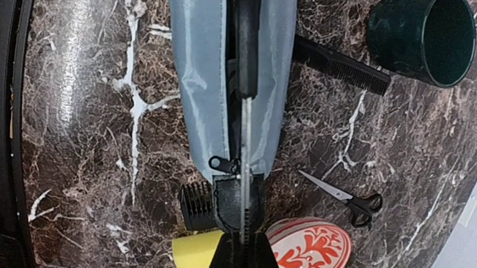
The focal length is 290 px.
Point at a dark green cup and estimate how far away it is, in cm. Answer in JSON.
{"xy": [420, 34], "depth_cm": 19.6}
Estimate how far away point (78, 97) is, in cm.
22.3
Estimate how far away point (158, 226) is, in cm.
27.1
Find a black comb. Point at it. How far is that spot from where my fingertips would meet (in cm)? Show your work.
Where the fingertips would meet: pixel (243, 244), depth ≈ 9.4 cm
Black comb: pixel (320, 58), depth ≈ 26.8 cm
Forward = object depth − fingertip depth = 26.8 − 9.4 = 17.4 cm
Right of the fingertips ≈ 7.5 cm
Down from the fingertips ≈ -8.9 cm
Straight-line distance = √(forward² + right² + down²) = √(17.4² + 7.5² + (-8.9)²) = 20.9 cm
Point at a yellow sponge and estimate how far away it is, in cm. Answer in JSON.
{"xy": [193, 251], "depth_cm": 25.8}
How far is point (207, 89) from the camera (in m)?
0.162
